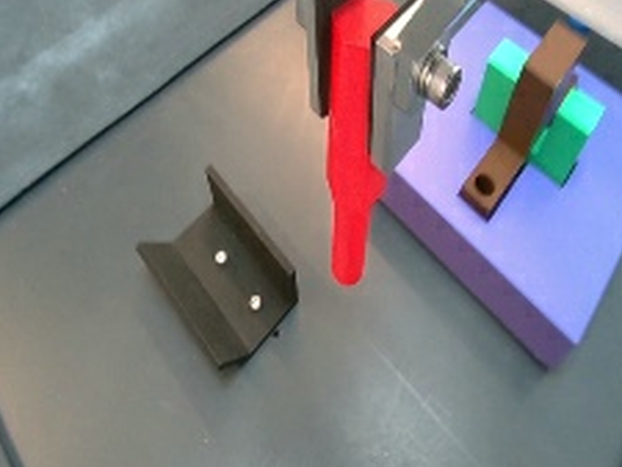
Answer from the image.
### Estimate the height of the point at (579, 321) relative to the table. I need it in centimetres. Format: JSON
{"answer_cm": 5.4}

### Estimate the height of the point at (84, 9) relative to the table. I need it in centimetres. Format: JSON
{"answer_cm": 6.8}

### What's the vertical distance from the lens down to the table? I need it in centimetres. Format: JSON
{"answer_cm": 37.5}

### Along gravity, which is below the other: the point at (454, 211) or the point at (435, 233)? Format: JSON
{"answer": "point at (435, 233)"}

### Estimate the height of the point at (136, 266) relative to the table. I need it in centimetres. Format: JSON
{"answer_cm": 0.0}

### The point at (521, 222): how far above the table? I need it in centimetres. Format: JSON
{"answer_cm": 5.4}

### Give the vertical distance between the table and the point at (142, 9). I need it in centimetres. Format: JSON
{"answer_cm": 5.0}

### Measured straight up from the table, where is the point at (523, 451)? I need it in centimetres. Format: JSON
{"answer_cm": 0.0}

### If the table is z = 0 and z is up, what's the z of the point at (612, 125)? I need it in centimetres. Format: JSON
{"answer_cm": 5.4}

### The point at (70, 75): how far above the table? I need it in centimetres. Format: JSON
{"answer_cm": 4.1}

